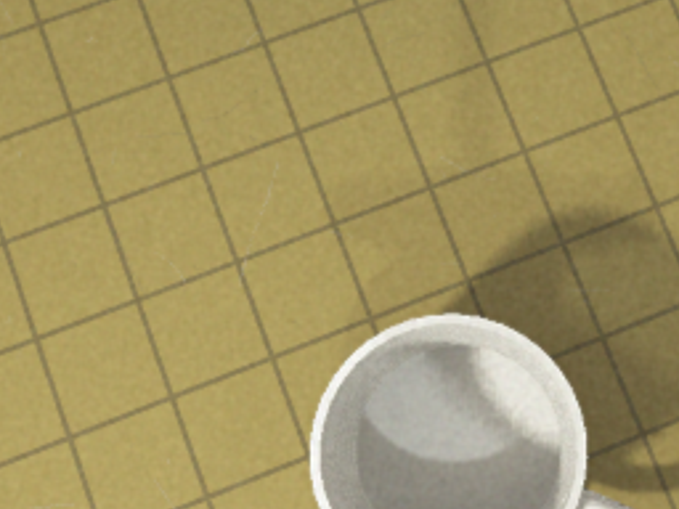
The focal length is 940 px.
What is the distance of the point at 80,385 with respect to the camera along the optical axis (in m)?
0.422

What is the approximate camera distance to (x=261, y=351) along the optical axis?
0.413m

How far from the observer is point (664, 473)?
375 millimetres

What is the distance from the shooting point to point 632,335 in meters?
0.388

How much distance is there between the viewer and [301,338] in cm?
41.1

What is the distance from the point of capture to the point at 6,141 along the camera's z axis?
1.471 ft

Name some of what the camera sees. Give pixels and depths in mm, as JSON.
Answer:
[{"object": "mug", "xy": [454, 457], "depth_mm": 387}]

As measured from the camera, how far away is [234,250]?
0.423 m

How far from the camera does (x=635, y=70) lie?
1.342 feet
